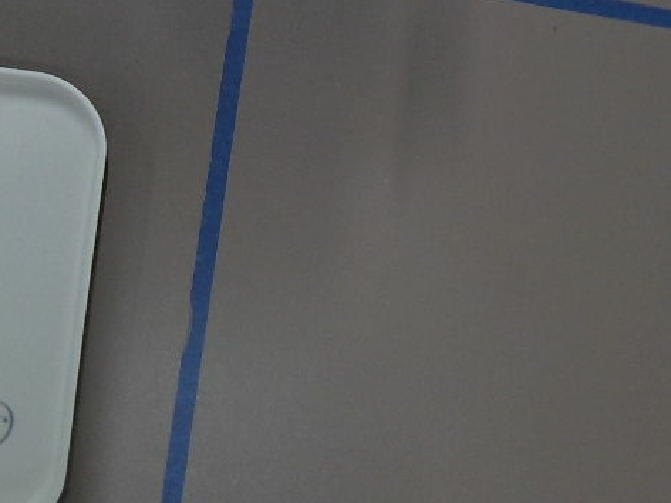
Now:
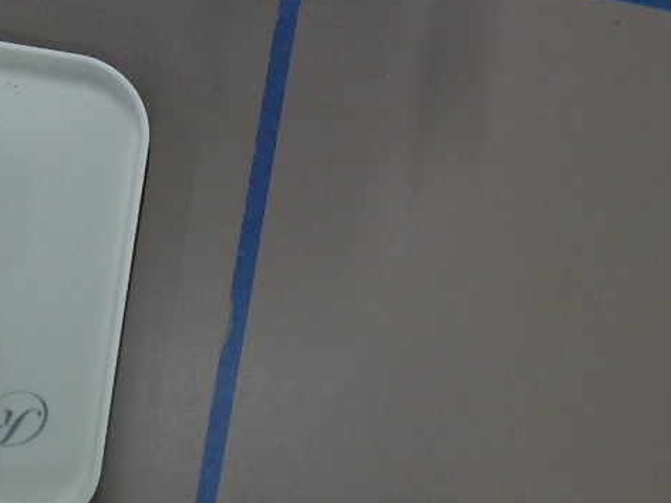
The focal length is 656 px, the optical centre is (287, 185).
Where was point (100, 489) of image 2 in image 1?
[66, 493]
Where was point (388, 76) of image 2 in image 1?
[336, 86]
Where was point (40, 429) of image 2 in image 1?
[6, 436]
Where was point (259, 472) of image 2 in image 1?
[222, 471]
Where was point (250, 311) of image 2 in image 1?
[210, 315]
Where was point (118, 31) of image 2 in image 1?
[76, 49]
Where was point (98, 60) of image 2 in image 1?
[56, 77]
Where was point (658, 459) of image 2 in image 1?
[607, 447]
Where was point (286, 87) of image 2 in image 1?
[239, 98]
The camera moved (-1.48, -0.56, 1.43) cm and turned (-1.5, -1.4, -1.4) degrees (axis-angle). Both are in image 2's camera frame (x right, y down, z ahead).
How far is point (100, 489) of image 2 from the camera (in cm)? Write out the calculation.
Match in image 1: (66, 493)
Lens distortion: small
Corrected for the turn = (66, 493) rotated by (1.5, 1.4, 1.4) degrees = (79, 465)
Shift in y = 465 - 489 = -24 px
Pixels from centre = 465 - 185 = 280 px
Depth = (focal length * move down - pixels from centre * move ahead) / shift = (656 * (-0.56) - 280 * 1.43) / (-24) = (-367.36 - 400.4) / (-24) = -767.76 / (-24) = 32.0 cm
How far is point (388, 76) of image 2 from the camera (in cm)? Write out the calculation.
Match in image 1: (336, 86)
Lens distortion: small
Corrected for the turn = (336, 86) rotated by (1.5, 1.4, 1.4) degrees = (355, 70)
Shift in x = 355 - 388 = -33 px
Pixels from centre = 355 - 287 = 68 px
Depth = (focal length * move right - pixels from centre * move ahead) / shift = (656 * (-1.48) - 68 * 1.43) / (-33) = (-970.88 - 97.24) / (-33) = -1068.12 / (-33) = 32.4 cm
